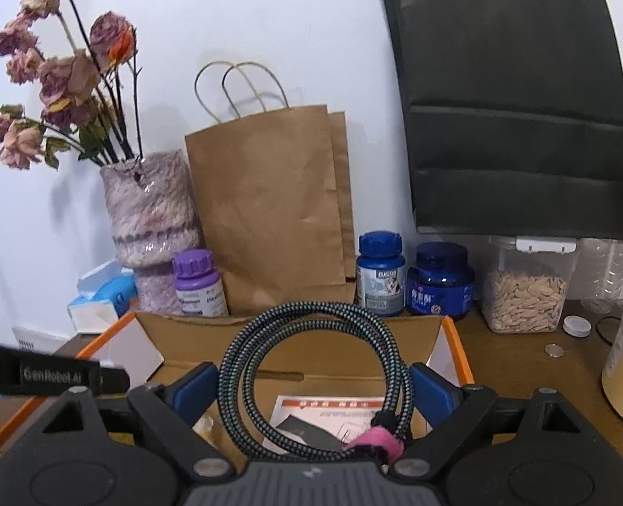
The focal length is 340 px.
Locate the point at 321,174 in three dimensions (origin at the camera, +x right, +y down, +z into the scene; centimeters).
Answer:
(1.2, -9.0, 38.3)

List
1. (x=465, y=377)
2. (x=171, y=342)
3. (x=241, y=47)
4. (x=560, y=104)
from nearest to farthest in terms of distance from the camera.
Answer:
(x=465, y=377)
(x=560, y=104)
(x=171, y=342)
(x=241, y=47)

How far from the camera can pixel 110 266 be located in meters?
0.477

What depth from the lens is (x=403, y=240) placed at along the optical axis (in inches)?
17.72

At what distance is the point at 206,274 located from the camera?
41.1 centimetres

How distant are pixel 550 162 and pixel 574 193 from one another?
41mm

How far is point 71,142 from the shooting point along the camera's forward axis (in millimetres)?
375

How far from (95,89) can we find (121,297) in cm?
29.7

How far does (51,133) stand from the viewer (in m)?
0.379

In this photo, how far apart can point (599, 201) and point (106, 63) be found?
1.776 feet

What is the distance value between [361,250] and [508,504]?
14.99 inches

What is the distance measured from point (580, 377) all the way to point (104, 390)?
0.394 meters

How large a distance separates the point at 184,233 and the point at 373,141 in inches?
10.89

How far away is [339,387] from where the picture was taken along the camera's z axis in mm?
296

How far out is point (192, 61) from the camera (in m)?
0.431

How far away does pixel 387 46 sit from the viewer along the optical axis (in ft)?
1.221

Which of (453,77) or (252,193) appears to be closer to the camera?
(453,77)

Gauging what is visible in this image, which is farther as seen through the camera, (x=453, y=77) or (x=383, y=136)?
(x=383, y=136)

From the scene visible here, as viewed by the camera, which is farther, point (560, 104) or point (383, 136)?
point (383, 136)

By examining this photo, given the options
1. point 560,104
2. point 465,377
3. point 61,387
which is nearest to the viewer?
point 61,387

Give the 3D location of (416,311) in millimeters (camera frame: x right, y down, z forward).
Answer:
(129, 70, 400)

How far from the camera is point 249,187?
1.318ft

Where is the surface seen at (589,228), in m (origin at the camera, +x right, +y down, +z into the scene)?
(0.289, -0.035, 0.268)
